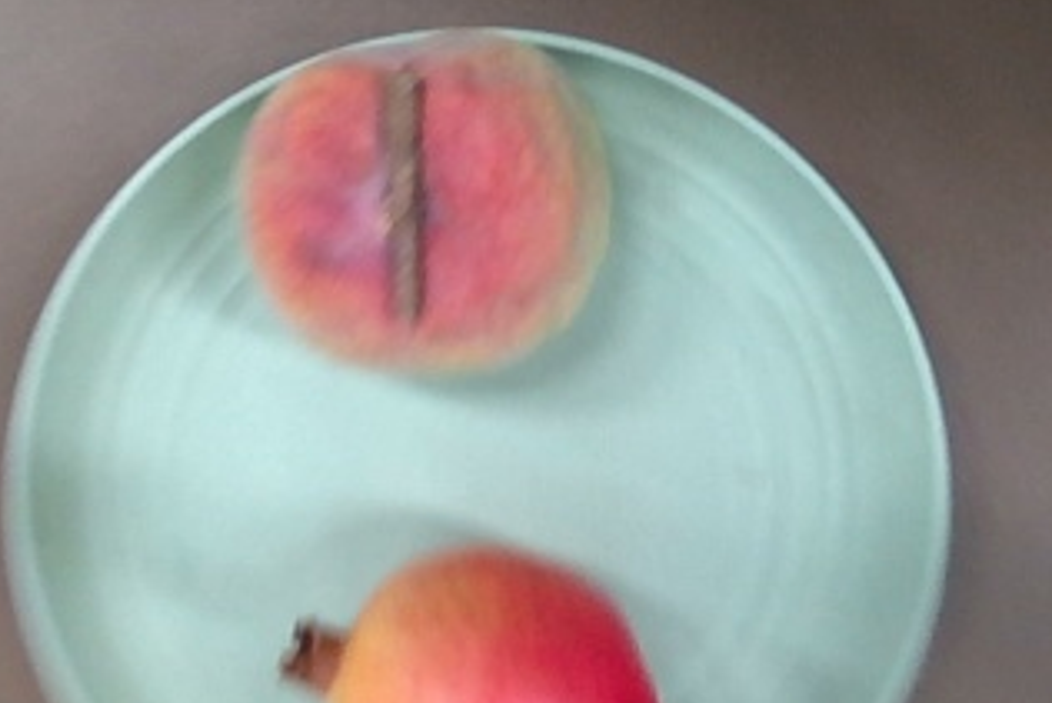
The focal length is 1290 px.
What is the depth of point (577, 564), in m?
0.332
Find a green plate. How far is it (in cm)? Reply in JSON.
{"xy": [720, 444], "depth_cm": 32.5}
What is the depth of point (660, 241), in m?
0.318
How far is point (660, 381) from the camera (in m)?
0.324
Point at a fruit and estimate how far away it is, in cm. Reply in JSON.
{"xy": [424, 188], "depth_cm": 25.2}
